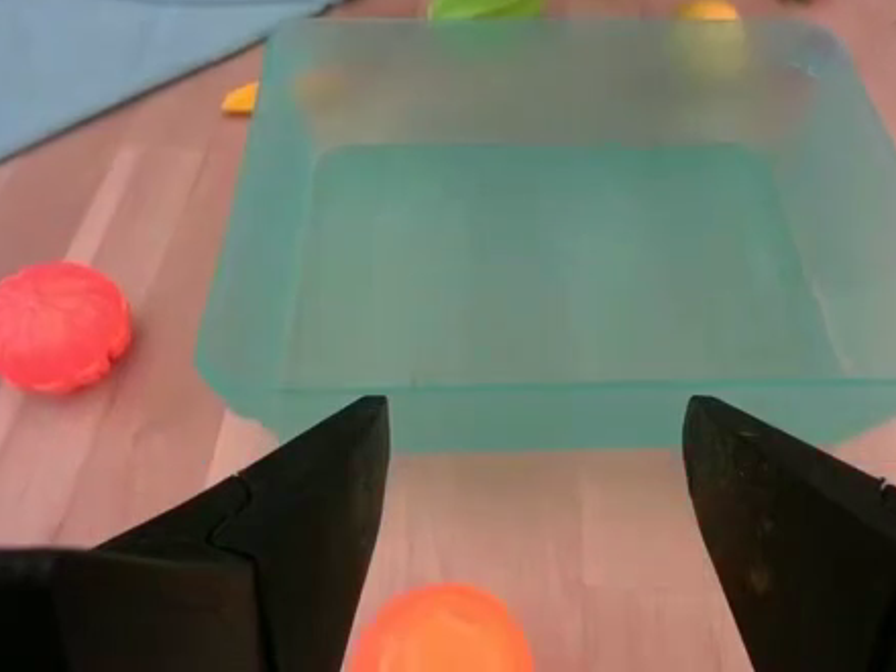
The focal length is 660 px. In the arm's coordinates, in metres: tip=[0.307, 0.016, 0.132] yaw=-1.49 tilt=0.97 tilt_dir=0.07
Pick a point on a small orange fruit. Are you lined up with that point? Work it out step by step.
Small orange fruit: pixel (444, 628)
Where the gripper would land if it went straight down: (504, 608)
Error right in the picture ≈ -0.018 m
Error up in the picture ≈ -0.013 m
Picture right, in the arm's axes = (cos(yaw), sin(yaw)) = (cos(-1.49), sin(-1.49)) = (0.081, -0.997)
Picture up, in the arm's axes = (-sin(yaw), cos(yaw)) = (0.997, 0.081)
Move = error right × picture right + error up × picture up = -0.018 × (0.081, -0.997) + (-0.013) × (0.997, 0.081) = (-0.014, 0.017) m
Goal = tip + move = (0.307, 0.016) + (-0.014, 0.017) = (0.293, 0.033) m
Distance to move = √((-0.014)² + 0.017²) = 0.022 m
Lined up (within 0.02 m)? 0.022 ≥ 0.02, so no
